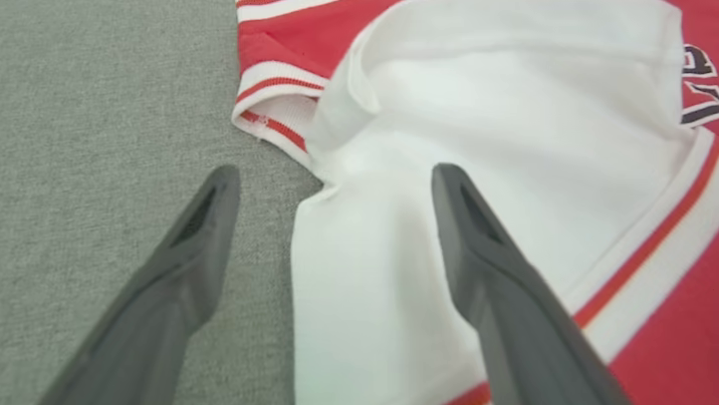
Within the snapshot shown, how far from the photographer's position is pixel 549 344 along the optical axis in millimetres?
70

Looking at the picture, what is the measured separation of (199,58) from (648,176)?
6.66 inches

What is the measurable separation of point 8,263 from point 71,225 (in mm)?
19

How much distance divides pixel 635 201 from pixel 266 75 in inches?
4.65

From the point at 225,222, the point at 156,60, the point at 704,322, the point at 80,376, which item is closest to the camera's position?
the point at 80,376

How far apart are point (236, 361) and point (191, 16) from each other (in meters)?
0.167

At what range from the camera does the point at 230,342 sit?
0.432ft

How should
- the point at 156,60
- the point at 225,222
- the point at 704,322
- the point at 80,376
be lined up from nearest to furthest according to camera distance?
the point at 80,376 < the point at 225,222 < the point at 704,322 < the point at 156,60

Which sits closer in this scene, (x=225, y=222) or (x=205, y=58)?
(x=225, y=222)

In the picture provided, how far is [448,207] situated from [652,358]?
7.0cm

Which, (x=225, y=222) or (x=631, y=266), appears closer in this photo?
(x=225, y=222)

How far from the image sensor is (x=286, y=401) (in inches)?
4.95

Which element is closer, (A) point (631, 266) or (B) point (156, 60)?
(A) point (631, 266)

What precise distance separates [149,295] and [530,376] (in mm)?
55

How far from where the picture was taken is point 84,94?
0.595 ft

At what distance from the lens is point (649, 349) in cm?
12.3

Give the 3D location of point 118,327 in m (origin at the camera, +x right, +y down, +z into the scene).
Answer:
(-0.034, 0.018, 0.070)

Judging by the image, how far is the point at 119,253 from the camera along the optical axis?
142 mm

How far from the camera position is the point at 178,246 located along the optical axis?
83mm

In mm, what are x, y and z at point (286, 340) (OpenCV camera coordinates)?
(-20, 35, 133)

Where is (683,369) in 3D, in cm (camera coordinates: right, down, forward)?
(7.4, 3.8, 12.1)

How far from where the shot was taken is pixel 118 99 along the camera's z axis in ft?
0.590

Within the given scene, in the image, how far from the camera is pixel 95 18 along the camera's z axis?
218 millimetres
